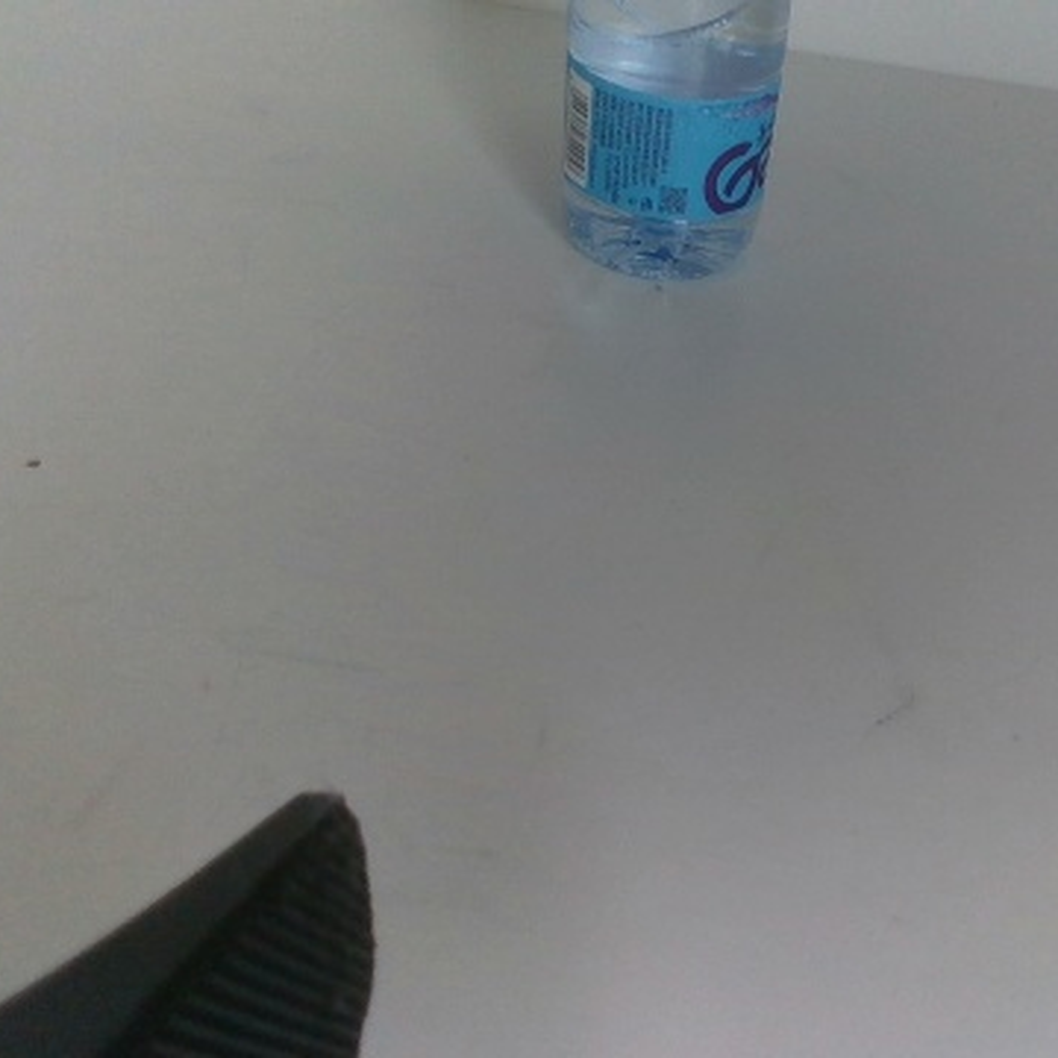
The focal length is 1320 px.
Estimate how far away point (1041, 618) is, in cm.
33.6
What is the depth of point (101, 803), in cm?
25.8
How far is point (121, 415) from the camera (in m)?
0.352
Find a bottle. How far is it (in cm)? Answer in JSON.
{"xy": [671, 72], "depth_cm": 38.2}
